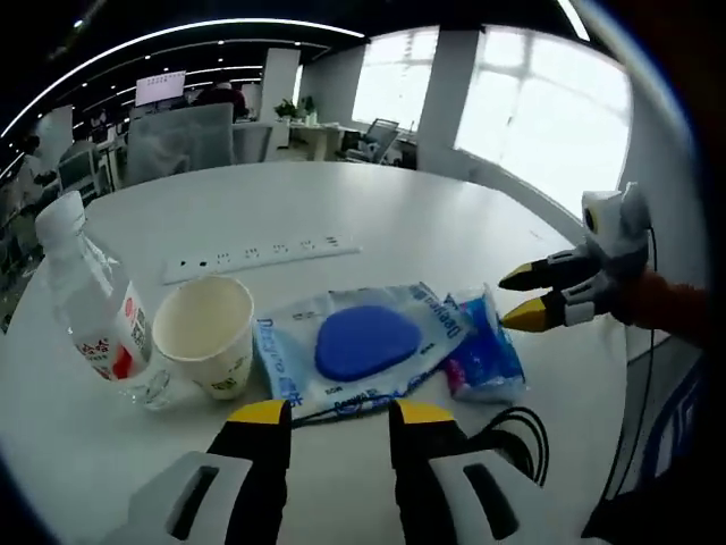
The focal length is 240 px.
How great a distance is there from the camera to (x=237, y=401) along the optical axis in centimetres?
17.3

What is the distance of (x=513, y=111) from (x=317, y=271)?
7.985ft

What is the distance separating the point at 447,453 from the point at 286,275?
267mm

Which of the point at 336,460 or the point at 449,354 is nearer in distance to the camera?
the point at 336,460

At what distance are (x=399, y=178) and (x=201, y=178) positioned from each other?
0.591 metres

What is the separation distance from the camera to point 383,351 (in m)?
0.222

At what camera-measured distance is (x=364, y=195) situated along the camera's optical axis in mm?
513

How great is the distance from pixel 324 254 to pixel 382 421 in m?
0.229

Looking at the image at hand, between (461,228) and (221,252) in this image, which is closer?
(221,252)

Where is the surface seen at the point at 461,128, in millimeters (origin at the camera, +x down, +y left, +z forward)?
(-1679, -1169, 1960)

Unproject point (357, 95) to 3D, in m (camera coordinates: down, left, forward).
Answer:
(-3.116, -0.105, 3.025)

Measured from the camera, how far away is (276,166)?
639mm

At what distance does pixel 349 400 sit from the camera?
0.605ft

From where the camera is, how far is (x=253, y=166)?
635mm

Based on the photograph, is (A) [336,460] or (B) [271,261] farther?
(B) [271,261]

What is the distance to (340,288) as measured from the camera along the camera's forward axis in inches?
11.28

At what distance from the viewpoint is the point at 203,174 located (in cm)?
58.4

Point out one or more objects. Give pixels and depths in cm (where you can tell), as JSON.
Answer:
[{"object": "blue packet", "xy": [482, 358], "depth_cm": 22.0}, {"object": "clear water bottle", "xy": [96, 329]}, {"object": "blue lid", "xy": [363, 346], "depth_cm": 22.1}, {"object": "paper cup", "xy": [204, 341]}, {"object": "coiled black cable", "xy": [516, 437]}, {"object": "white power strip", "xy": [261, 256], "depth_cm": 31.5}]
